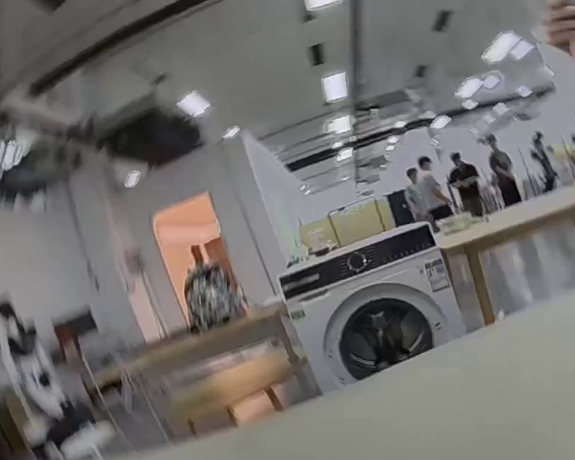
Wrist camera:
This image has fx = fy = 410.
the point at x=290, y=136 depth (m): 8.53
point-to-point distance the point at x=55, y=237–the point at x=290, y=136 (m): 5.00
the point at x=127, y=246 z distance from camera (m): 6.37
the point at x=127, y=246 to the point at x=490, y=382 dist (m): 6.48
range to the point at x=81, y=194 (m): 6.10
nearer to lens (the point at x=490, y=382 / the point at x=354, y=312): point at x=490, y=382
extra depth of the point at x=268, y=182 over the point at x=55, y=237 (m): 1.34
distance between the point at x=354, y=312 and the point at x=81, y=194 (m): 5.98
